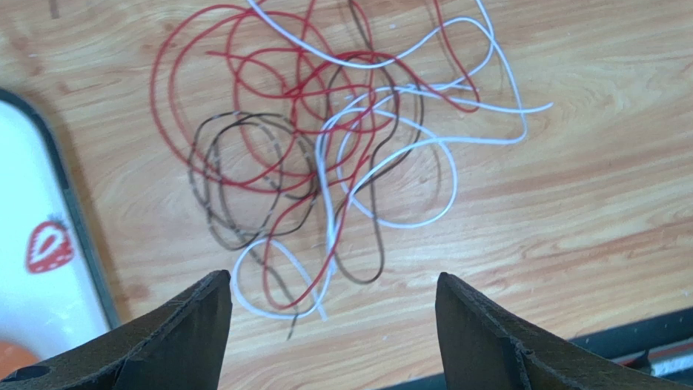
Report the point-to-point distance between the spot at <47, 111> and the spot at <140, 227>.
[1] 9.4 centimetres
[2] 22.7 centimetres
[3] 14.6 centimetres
[1] 9.4 centimetres
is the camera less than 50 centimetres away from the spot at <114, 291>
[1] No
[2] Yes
[2] Yes
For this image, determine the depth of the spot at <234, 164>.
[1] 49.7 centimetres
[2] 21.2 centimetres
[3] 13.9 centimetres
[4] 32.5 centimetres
[4] 32.5 centimetres
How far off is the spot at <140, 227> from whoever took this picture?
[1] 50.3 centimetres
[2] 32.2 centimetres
[2] 32.2 centimetres
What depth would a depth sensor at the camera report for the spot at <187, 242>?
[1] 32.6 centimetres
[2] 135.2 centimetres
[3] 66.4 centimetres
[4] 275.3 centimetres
[1] 32.6 centimetres
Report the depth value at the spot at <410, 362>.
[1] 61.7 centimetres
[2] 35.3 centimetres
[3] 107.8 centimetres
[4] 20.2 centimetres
[2] 35.3 centimetres
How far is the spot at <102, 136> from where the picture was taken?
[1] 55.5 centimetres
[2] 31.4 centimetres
[2] 31.4 centimetres
